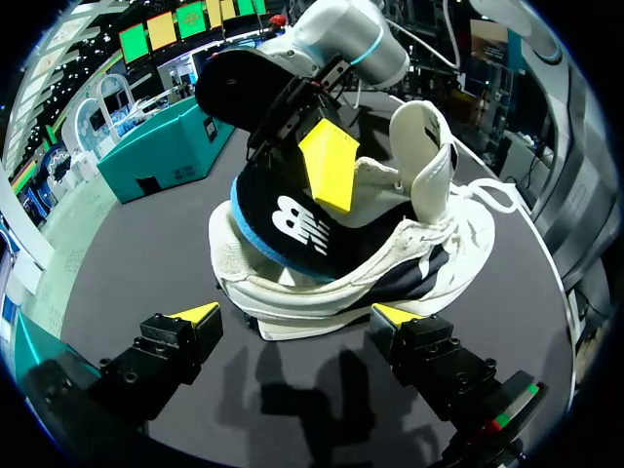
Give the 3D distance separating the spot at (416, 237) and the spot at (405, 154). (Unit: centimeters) 5.5 cm
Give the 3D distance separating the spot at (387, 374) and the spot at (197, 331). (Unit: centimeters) 15.9 cm
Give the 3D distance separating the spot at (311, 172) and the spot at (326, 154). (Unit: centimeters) 1.1 cm
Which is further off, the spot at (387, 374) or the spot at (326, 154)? the spot at (387, 374)
